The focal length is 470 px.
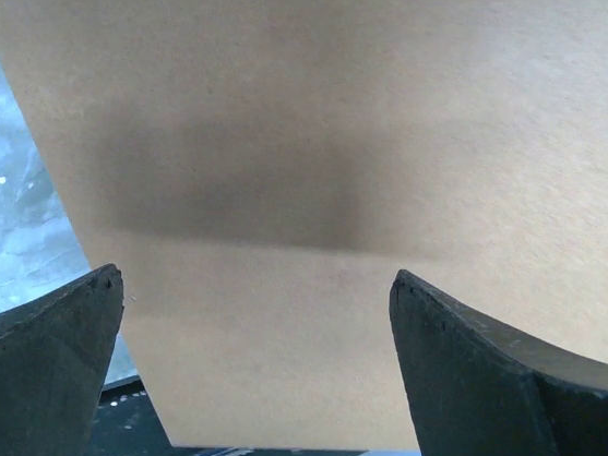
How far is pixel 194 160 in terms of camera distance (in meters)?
0.143

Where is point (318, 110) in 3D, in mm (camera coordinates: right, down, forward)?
(4, -34, 138)

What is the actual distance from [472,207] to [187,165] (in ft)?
0.300

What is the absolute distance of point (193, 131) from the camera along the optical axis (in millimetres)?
139

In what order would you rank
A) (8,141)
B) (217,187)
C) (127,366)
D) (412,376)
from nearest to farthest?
(412,376) → (217,187) → (8,141) → (127,366)

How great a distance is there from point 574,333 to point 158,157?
16.2 cm

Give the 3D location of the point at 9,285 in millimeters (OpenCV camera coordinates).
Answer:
(-133, 26, 204)

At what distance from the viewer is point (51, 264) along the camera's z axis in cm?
20.9

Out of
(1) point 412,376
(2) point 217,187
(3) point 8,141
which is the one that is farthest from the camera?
(3) point 8,141

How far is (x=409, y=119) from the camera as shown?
0.139 metres

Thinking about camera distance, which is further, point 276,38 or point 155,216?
point 155,216

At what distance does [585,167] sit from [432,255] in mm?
53

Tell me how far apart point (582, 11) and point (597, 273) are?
0.291 ft

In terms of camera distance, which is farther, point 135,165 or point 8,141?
point 8,141

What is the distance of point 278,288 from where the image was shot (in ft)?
0.551

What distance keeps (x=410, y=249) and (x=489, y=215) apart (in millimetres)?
27

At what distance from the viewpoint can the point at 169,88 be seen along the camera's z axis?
0.435 feet

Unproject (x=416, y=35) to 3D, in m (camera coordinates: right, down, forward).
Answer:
(0.030, -0.052, 0.128)

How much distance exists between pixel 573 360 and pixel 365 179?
0.080 m

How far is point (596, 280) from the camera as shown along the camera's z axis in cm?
16.9

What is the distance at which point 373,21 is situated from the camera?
0.126 meters

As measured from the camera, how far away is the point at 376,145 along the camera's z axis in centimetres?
14.3

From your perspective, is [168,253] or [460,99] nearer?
[460,99]
